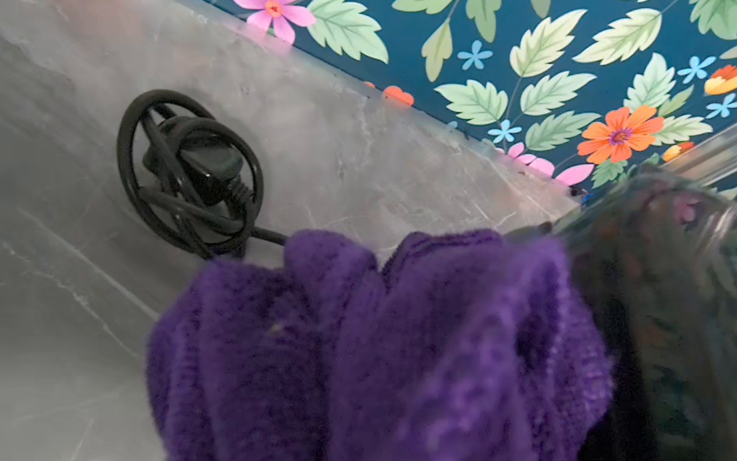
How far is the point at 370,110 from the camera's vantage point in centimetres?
40.7

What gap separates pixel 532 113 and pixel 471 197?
0.120 metres

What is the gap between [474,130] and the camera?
493mm

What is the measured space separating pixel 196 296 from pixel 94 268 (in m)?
0.203

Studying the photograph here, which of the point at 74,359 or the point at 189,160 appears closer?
the point at 74,359

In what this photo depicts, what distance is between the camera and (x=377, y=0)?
1.263 ft

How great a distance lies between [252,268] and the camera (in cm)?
8.3

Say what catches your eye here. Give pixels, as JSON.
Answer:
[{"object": "coiled black cord", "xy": [191, 177]}, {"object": "purple cloth", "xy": [387, 426]}]

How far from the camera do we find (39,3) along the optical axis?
30.1 cm

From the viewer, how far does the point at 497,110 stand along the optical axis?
1.541 feet

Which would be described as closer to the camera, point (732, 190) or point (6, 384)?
point (6, 384)

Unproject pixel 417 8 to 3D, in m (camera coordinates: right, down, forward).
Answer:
(0.042, -0.167, 0.388)

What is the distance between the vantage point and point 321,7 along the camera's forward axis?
0.391 meters

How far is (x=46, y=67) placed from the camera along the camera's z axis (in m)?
0.285

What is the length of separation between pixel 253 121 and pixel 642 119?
0.401 metres

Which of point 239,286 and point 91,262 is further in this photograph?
point 91,262

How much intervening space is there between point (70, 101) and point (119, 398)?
6.30 inches

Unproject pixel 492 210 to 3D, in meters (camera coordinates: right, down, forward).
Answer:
(0.124, -0.017, 0.438)
